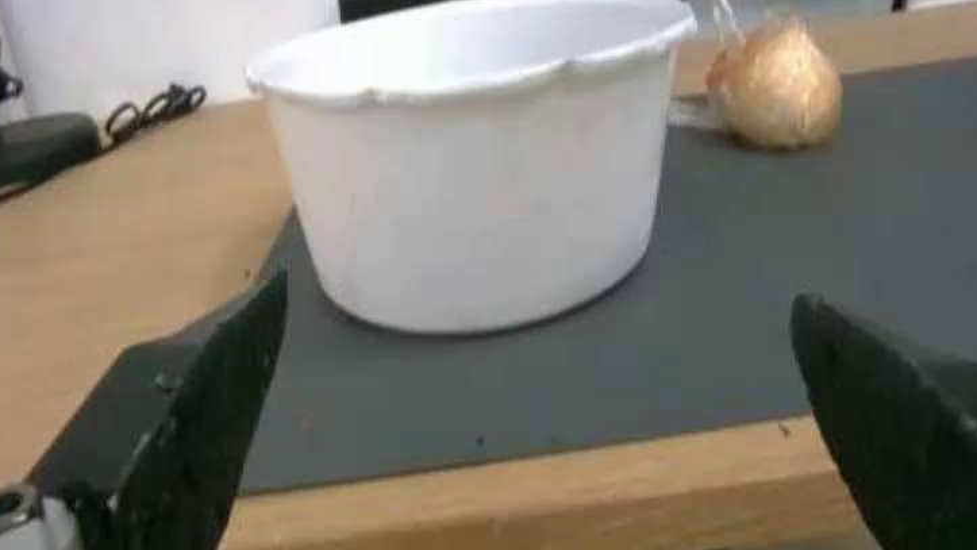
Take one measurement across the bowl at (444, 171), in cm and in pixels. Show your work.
Actual size ≈ 17.6 cm
Edges: (295, 203), (666, 126)
Size in the image = √((666 − 295)² + (203 − 126)²) = 379 px
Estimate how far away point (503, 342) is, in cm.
29.5
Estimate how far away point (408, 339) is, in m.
0.306
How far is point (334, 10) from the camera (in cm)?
80.2
